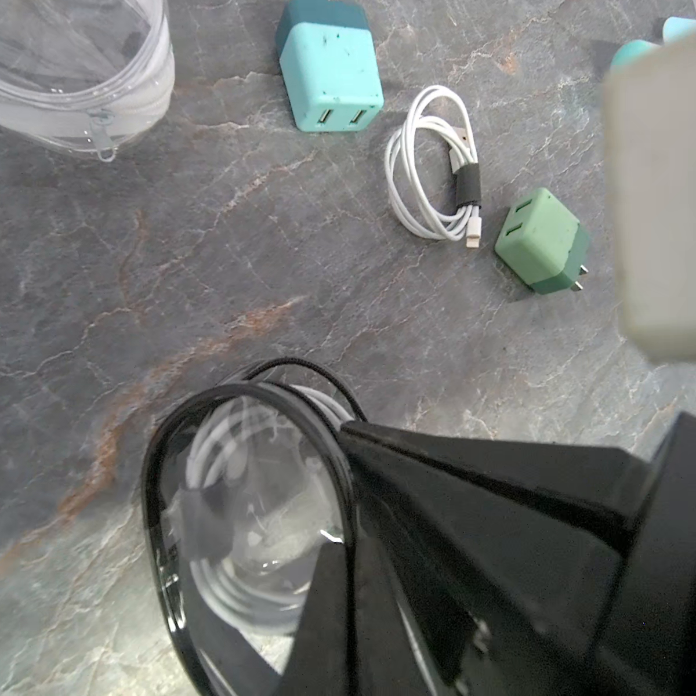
How broad is the green adapter at (542, 245)? Roughly is fine.
roughly 0.05 meters
camera to the green adapter at (542, 245) distance pls
Roughly is fine.
roughly 0.22 meters
